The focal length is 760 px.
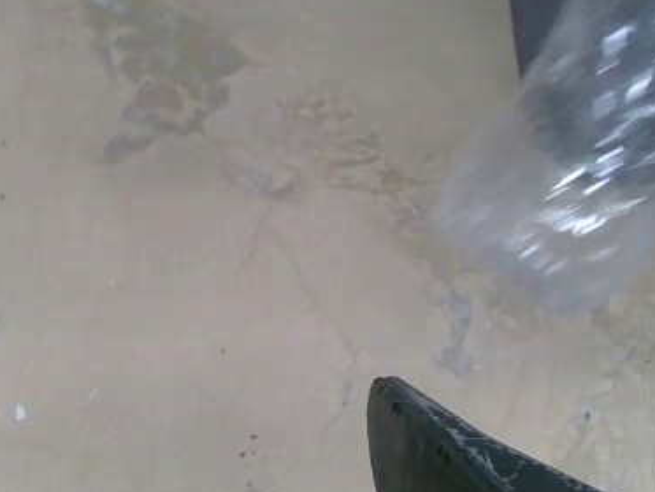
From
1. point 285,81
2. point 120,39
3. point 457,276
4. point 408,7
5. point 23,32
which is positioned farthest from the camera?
point 408,7

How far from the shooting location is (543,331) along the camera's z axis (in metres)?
0.539

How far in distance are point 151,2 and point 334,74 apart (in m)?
0.126

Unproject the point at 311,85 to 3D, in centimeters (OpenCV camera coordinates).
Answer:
(-1.2, -10.1, 48.5)

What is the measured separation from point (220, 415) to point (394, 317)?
0.132m

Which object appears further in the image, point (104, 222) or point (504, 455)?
point (104, 222)

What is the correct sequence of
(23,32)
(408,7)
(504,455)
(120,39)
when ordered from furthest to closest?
(408,7)
(120,39)
(23,32)
(504,455)

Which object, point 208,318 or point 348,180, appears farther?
point 348,180

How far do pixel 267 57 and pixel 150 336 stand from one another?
192mm

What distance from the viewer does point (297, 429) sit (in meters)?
0.425

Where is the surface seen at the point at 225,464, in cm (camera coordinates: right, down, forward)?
(-5.5, 11.7, 39.7)

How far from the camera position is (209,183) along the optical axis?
0.431 m

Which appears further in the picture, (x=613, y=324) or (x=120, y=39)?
(x=613, y=324)

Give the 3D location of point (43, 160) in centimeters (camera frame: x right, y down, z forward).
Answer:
(-15.0, -4.5, 38.1)

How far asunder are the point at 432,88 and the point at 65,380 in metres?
0.319

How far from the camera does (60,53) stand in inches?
15.76

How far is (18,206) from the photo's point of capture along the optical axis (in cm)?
36.9

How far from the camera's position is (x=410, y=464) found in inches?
4.74

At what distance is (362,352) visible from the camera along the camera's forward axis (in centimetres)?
45.9

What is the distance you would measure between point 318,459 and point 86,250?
174mm

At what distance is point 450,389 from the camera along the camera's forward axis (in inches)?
19.18

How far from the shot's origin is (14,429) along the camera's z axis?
0.344m

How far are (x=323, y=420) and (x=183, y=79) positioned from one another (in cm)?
21.3
